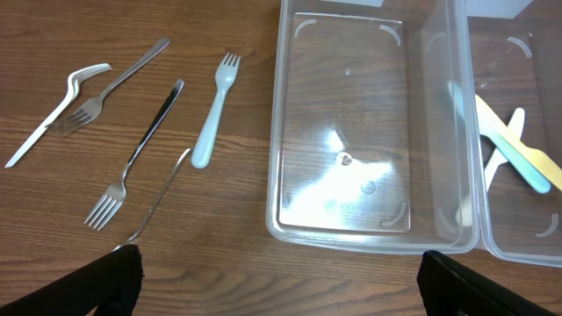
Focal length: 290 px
[request] To get the tool pointing straight at the pale utensil at [81, 75], which way do I go and by how much (centimeters)? Just the number. Positive means right and up.
[reply] [-25.7, 1.0]
[request] What is the projected distance from the fingertips to the pale utensil at [81, 75] along the approach direction (centimeters)? Just the number.
[reply] 29.9
[request] Along the approach direction, how far must the gripper still advance to reach the white plastic fork at [225, 75] (centimeters)? Just the number.
[reply] 30.7
[request] For the white plastic fork at [225, 75], give the up-or-down offset from the gripper's boresight in the wrist image. (Unit: centimeters) Just the number. Positive means up.
[reply] 0.7
